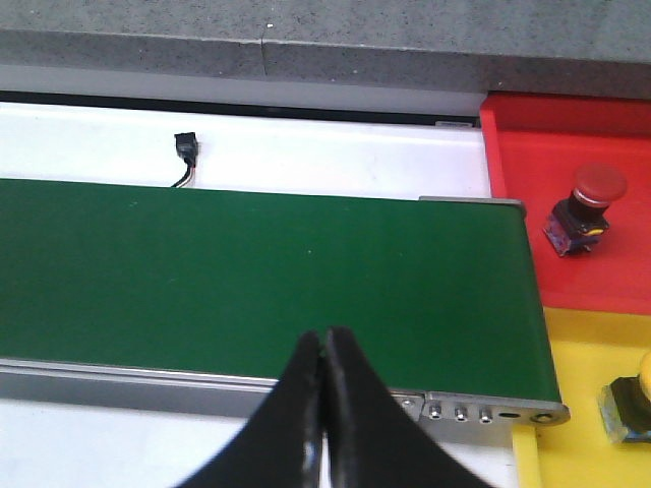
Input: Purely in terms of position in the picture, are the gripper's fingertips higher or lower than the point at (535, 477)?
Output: higher
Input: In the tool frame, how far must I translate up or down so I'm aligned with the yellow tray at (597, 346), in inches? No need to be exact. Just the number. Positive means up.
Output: -5
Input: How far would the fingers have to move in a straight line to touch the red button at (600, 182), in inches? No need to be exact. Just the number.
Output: 13
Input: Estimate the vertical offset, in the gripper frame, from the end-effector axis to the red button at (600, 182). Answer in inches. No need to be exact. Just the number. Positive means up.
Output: -1
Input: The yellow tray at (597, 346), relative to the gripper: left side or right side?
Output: right
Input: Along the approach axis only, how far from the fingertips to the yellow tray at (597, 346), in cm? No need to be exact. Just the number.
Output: 22
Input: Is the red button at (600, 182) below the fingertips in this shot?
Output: no
